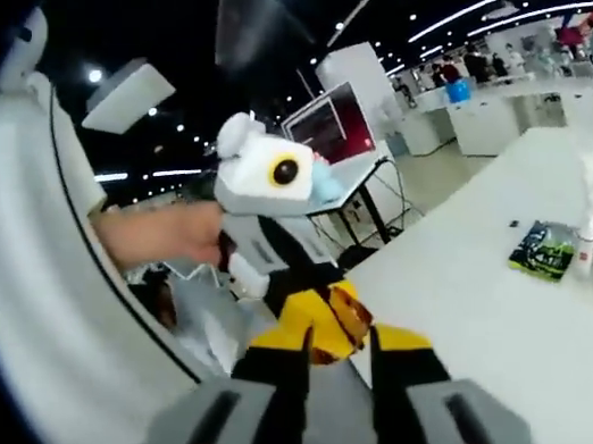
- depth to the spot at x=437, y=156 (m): 3.103
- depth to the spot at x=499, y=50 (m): 2.545
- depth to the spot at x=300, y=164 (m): 0.179
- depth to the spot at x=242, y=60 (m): 0.638
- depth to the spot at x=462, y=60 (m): 2.909
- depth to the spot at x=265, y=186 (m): 0.176
